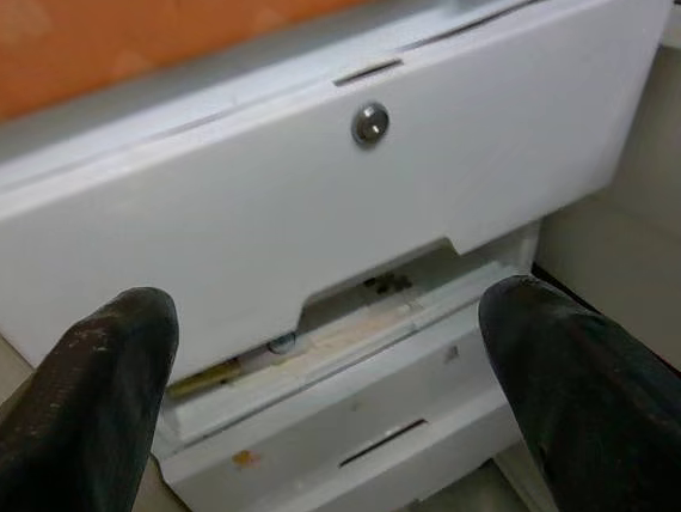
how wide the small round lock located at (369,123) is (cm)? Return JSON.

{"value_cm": 2.1}

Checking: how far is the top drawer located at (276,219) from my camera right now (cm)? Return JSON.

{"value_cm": 25.4}

